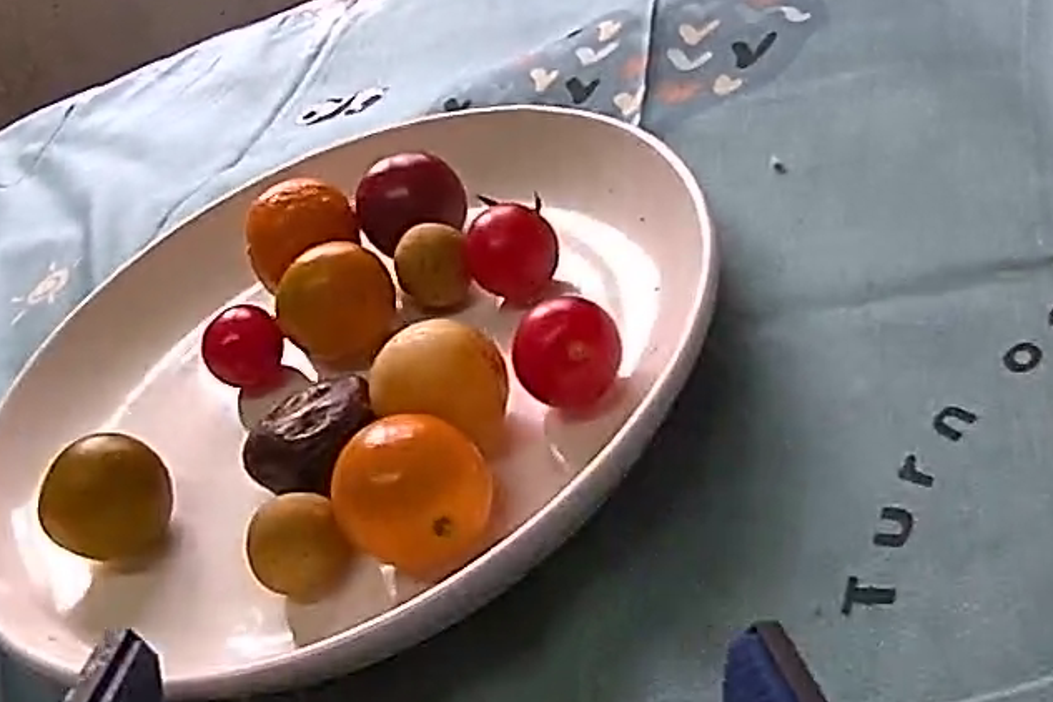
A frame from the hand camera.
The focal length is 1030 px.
Assess: is the red tomato at (569, 343) narrow enough for a finger spread of 1 cm? Reply YES or NO.
NO
Judging by the photo, is the red tomato at (569, 343) more to the left or more to the right than the dark passion fruit at (293, 448)?
right
I need the white plate at (634, 230) at the dark passion fruit at (293, 448). Do I move it left or right in the picture?
left
Which direction in the image, down or up, should the white plate at (634, 230) be moved toward the red tomato at (569, 343)?
down
Considering only the image's vertical axis, to reach the dark passion fruit at (293, 448), which way does the white plate at (634, 230) need to move?
down
